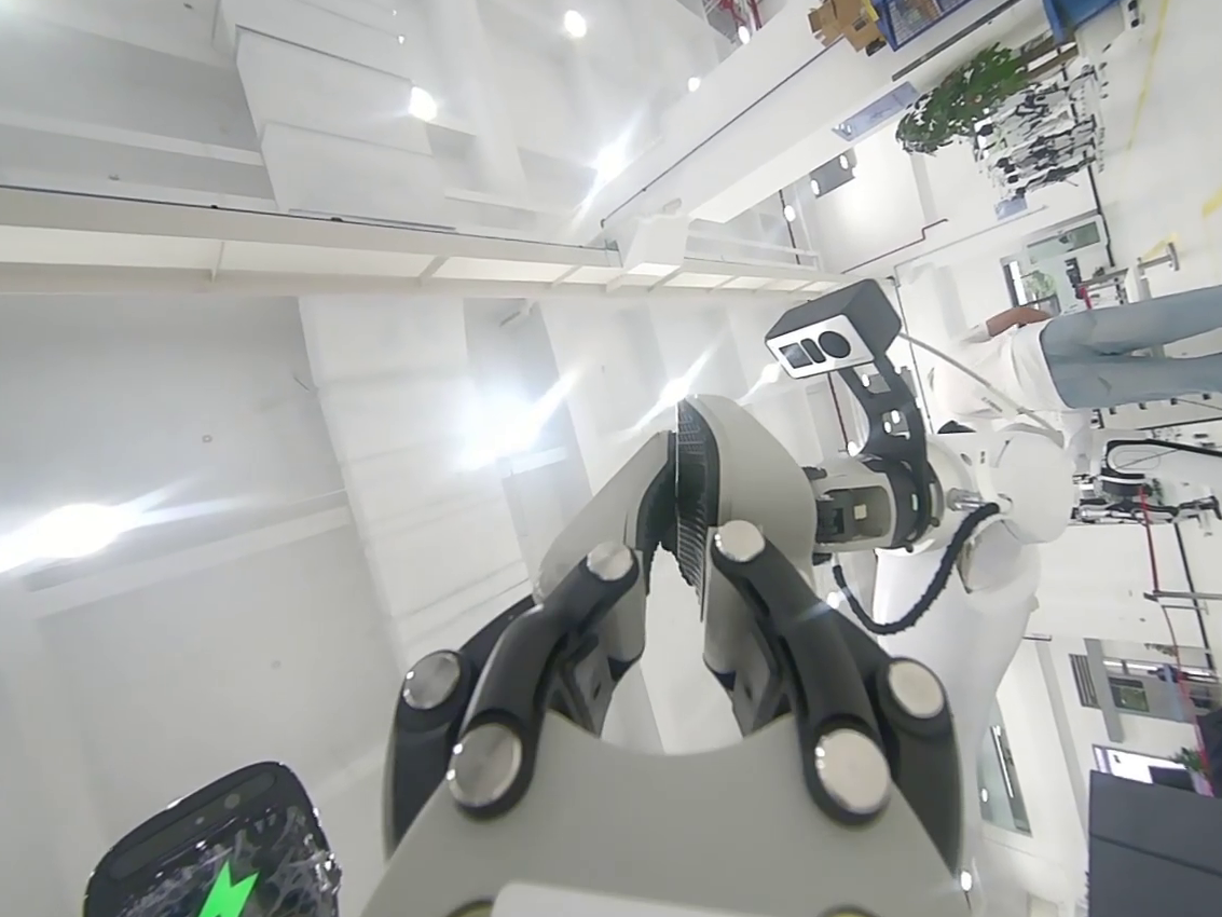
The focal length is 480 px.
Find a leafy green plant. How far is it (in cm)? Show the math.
Pixel: (943, 107)
Endpoints: (944, 78), (983, 123)
Apparent size = √((983 - 944)² + (123 - 78)²) = 60 px
Real size ≈ 57.7 cm
Distance from the camera = focal length × real size / apparent size = 480 × 57.7 / 60 = 461.6 cm
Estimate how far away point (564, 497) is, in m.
5.60
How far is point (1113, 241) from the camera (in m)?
5.16
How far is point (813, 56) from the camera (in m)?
4.69
